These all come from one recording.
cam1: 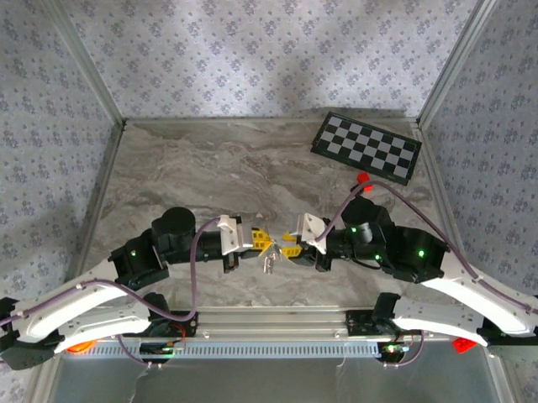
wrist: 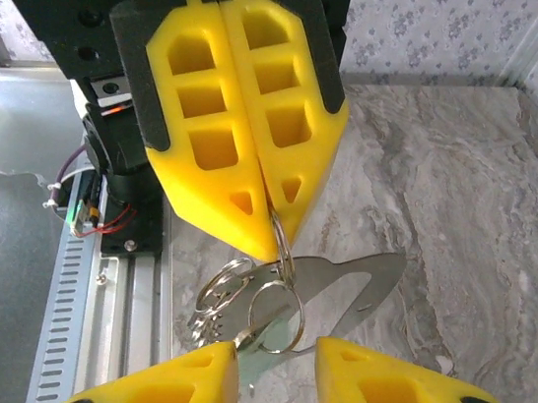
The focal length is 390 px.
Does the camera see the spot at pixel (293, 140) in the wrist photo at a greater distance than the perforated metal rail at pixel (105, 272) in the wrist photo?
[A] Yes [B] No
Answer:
[B]
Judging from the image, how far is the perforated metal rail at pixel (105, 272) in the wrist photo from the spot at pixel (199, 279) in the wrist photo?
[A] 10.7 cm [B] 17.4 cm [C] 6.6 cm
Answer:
[A]
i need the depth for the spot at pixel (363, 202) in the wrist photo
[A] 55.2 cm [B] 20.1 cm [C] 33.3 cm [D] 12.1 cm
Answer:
[A]
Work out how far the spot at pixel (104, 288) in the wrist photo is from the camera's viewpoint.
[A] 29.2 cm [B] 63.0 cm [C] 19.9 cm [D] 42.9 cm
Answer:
[D]
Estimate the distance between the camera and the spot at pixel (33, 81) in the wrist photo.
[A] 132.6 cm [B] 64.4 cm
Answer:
[B]
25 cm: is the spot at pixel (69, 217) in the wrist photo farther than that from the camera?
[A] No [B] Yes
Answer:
[B]
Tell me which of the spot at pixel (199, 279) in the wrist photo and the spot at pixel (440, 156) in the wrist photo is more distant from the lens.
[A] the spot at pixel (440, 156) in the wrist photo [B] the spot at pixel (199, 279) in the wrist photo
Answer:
[A]
